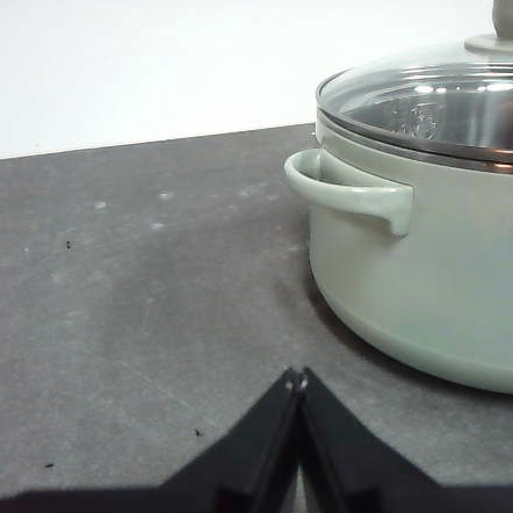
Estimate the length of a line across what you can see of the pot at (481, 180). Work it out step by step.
Physical size ≈ 18.9 cm
Opposite edges: (472, 37), (472, 385)
Size in the image = 385 − 37 = 348 px
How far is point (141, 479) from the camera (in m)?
0.25
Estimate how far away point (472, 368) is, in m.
0.27
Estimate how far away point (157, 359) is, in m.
0.33
